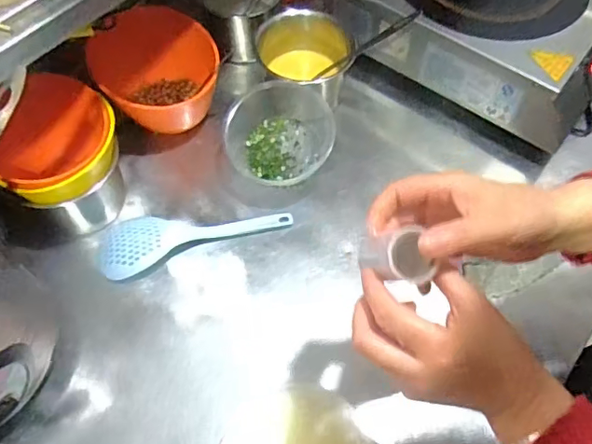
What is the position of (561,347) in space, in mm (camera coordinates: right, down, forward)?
(318, 150, 625)

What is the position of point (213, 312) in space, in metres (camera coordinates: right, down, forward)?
(-0.099, 0.108, 0.636)

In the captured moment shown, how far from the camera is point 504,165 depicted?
2.535 feet

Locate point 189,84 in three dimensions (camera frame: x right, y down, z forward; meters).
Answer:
(-0.155, -0.201, 0.791)

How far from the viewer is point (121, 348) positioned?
0.61m

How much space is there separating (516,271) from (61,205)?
1.849 ft

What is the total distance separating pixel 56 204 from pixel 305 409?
0.38 meters

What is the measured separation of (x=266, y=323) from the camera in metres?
0.63

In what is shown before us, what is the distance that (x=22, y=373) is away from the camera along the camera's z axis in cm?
52.0

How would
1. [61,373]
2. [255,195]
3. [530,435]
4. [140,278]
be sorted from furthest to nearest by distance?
[255,195] → [140,278] → [61,373] → [530,435]

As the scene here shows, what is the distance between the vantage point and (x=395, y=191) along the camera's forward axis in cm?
38.9

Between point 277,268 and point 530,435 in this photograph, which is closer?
point 530,435

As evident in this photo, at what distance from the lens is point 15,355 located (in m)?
0.51

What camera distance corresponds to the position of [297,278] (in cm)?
66.1

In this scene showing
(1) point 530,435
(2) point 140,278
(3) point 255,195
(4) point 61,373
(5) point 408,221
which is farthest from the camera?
(3) point 255,195

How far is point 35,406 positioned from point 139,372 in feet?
0.35

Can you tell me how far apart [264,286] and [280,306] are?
0.03 metres

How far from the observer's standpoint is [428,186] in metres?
0.38

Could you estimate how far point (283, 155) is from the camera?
2.432ft

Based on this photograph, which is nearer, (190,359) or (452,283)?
(452,283)

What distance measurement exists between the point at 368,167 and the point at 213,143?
8.72 inches

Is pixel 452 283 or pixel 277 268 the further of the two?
pixel 277 268

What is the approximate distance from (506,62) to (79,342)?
620 mm
